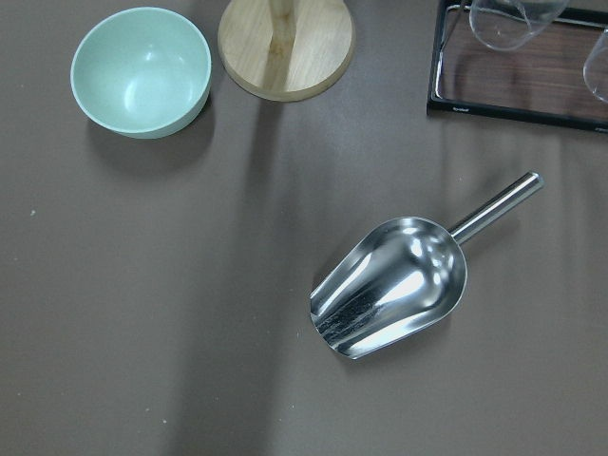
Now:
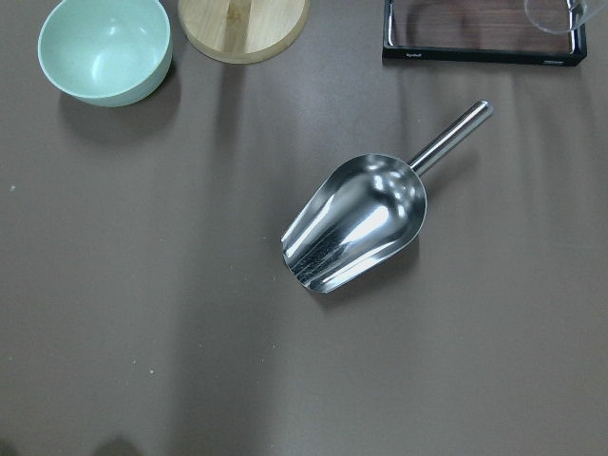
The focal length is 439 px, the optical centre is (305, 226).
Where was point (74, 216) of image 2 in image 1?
[95, 248]
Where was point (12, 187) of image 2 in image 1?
[33, 212]
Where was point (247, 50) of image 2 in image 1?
[287, 89]
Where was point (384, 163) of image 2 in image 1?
[424, 228]
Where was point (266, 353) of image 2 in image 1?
[284, 413]
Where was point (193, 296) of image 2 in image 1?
[213, 346]
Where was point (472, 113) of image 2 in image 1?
[521, 184]
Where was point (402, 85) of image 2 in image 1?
[445, 139]
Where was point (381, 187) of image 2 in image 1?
[419, 252]
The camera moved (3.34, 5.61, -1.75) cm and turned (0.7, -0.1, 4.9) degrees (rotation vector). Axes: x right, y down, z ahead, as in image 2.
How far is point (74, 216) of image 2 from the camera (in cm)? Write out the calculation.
In image 1: (95, 248)
Lens distortion: small
With the camera's turn undone = (95, 248) rotated by (-0.7, 0.1, -4.9) degrees = (99, 271)
Parallax in y = 271 - 216 = 55 px
Pixels from centre = 271 - 226 = 45 px
Depth = (focal length * move down - pixels from centre * move ahead) / parallax = (439 * 5.61 - 45 * (-1.75)) / 55 = (2462.79 - (-78.75)) / 55 = 2541.54 / 55 = 46.2 cm
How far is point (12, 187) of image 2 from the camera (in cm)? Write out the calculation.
In image 1: (33, 212)
Lens distortion: small
With the camera's turn undone = (33, 212) rotated by (-0.7, 0.1, -4.9) degrees = (34, 241)
Parallax in y = 241 - 187 = 54 px
Pixels from centre = 241 - 226 = 15 px
Depth = (focal length * move down - pixels from centre * move ahead) / parallax = (439 * 5.61 - 15 * (-1.75)) / 54 = (2462.79 - (-26.25)) / 54 = 2489.04 / 54 = 46.1 cm
